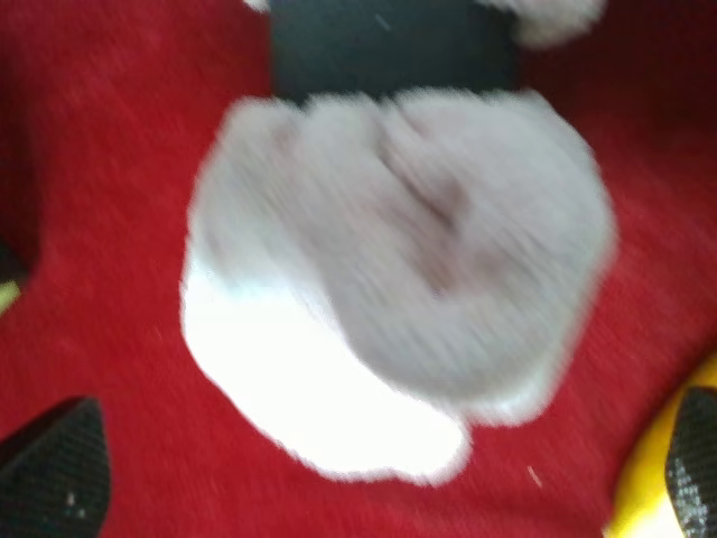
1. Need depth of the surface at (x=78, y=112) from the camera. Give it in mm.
223mm
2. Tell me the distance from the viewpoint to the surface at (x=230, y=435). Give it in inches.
8.8in
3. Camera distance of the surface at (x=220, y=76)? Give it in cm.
21.3cm
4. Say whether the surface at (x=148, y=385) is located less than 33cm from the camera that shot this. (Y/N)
Y
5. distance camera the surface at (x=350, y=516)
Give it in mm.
220mm
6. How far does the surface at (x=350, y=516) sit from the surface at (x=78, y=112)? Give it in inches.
6.2in
